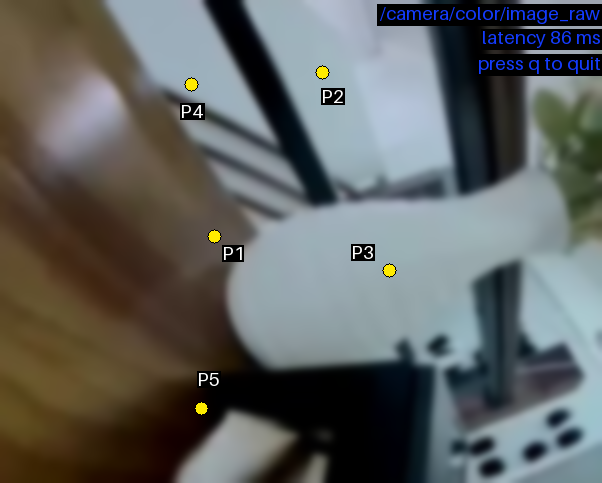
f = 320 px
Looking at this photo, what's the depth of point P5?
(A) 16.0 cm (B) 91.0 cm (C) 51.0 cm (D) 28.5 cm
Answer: (A) 16.0 cm
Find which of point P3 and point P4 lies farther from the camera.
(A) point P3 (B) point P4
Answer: (B) point P4
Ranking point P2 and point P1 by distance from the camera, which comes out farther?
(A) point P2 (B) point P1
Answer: (A) point P2
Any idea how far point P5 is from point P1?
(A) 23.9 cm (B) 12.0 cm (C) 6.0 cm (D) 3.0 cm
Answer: (B) 12.0 cm
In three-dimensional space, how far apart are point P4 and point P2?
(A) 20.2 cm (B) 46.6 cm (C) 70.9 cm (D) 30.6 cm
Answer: (C) 70.9 cm
